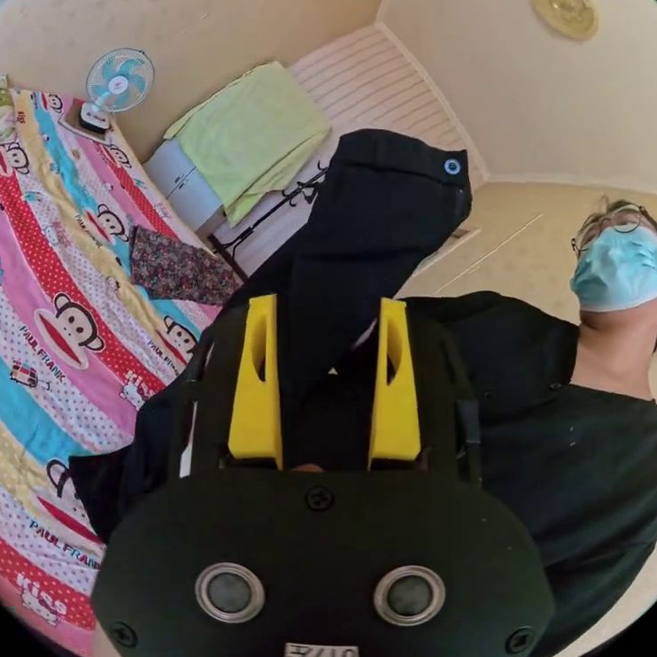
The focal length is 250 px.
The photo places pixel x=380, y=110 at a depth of 1.48 metres.
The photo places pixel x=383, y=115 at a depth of 1.50 metres.
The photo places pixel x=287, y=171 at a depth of 1.57 metres.
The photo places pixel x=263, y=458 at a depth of 0.06 metres.
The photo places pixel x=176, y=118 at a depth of 1.19 metres.
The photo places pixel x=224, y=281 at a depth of 1.03 metres.
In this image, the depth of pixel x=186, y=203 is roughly 1.54 metres.
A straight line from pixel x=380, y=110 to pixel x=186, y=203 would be 1.68 metres long.
